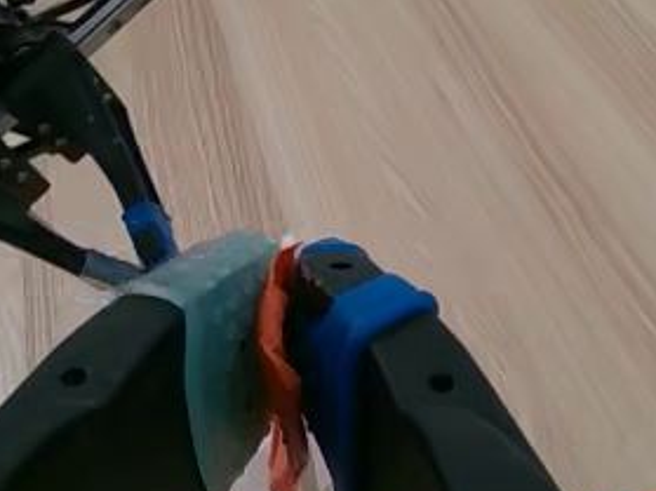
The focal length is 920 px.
Query: Camera distance of the spot at (386, 165)? Round it. Use a full sentence.
Result: Measured from the camera, the spot at (386, 165) is 0.63 m away.
Query: Nearer to camera: the spot at (34, 177), or the spot at (558, 402)? Use a full sentence.
Result: Comparing the spot at (34, 177) with the spot at (558, 402), the nearer to the camera is the spot at (34, 177).
Query: closer to camera: the spot at (410, 132) or the spot at (631, 247)? Use a full sentence.
Result: Of the spot at (410, 132) and the spot at (631, 247), the camera is closer to the spot at (631, 247).
Query: Is the spot at (410, 1) located more distant from the camera compared to the spot at (161, 370)? Answer yes or no.
Result: yes
Query: Estimate how far the spot at (34, 177) lies from the spot at (161, 370) in the physical scene. Round it. Use a full sentence.
Result: The distance separating the spot at (161, 370) and the spot at (34, 177) is roughly 0.25 m.
Query: What's the straight distance from the spot at (386, 165) over to the spot at (558, 402)? Round it. Use a full sentence.
Result: The segment joining the spot at (386, 165) and the spot at (558, 402) has a length of 0.22 m.
Query: what is distance between the spot at (631, 247) and the spot at (410, 132)
Round it. Use a full sentence.
Result: A straight line from the spot at (631, 247) to the spot at (410, 132) would be 0.18 m long.
